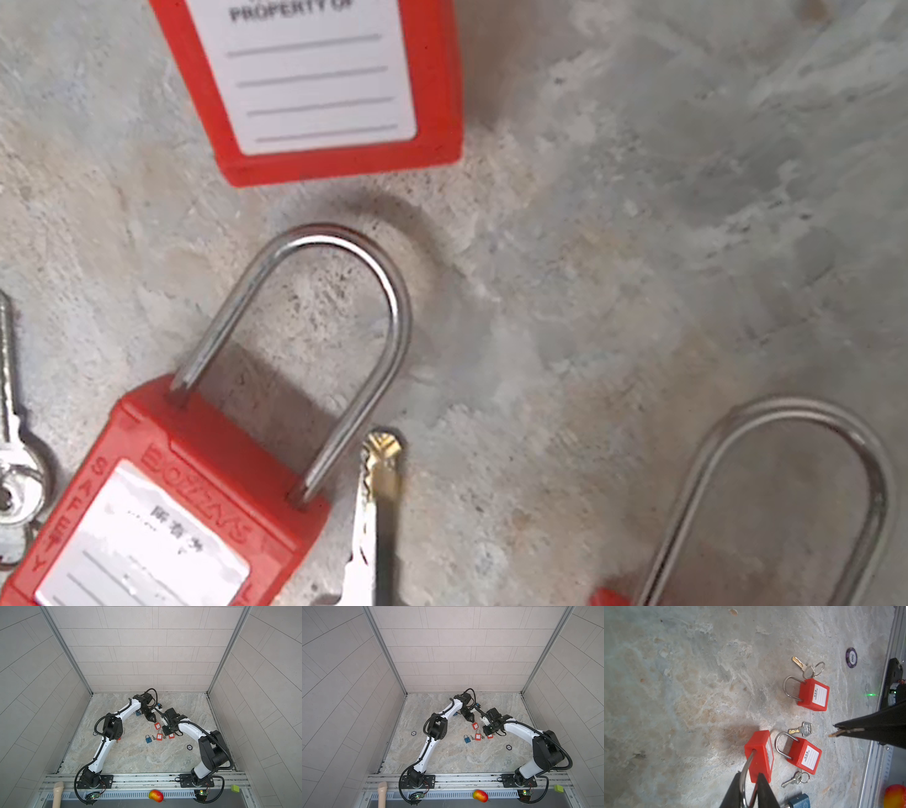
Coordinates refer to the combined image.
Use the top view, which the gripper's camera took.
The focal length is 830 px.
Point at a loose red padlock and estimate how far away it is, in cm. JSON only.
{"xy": [156, 589], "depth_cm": 13.9}
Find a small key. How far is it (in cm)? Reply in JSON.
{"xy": [7, 422], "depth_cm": 16.1}
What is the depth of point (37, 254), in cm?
15.7
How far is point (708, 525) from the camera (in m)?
0.140
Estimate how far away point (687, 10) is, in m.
0.131
